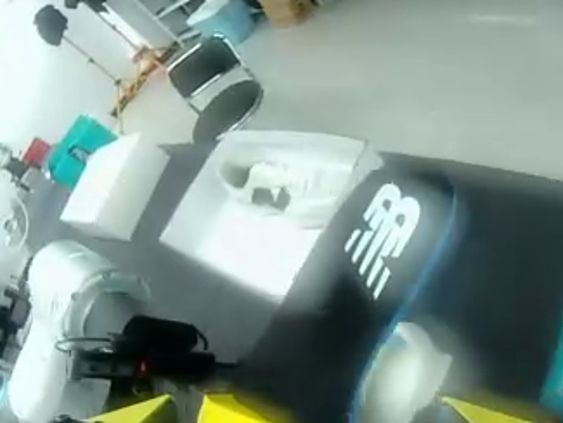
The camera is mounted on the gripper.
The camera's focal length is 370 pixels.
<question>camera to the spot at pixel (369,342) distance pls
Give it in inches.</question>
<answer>It's roughly 5.7 in from the lens.</answer>
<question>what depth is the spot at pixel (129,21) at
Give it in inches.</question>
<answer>Estimated at 153.4 in.</answer>
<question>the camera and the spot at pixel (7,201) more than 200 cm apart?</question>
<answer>yes</answer>
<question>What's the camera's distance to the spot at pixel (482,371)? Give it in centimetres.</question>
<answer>About 38.1 cm.</answer>
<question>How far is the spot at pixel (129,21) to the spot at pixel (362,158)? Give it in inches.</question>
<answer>Roughly 180.1 in in a straight line.</answer>
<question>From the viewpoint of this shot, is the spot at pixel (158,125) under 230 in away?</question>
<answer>yes</answer>
